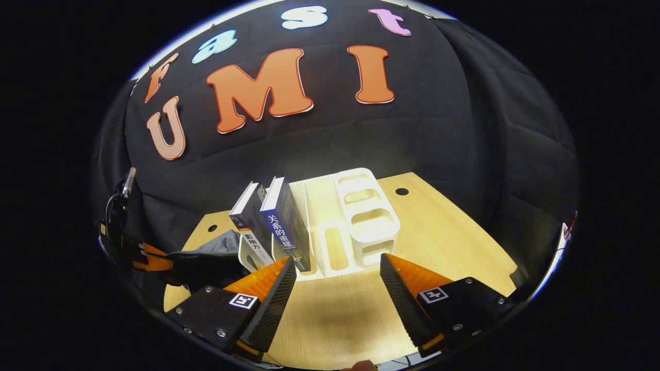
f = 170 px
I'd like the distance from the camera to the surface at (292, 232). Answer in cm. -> 34 cm
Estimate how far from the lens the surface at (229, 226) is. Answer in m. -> 0.64 m
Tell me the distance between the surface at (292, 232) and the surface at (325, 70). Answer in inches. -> 22 in
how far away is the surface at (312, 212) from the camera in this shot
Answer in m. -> 0.50 m
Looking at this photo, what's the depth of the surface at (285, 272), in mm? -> 113 mm
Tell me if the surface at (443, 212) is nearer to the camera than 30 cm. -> no
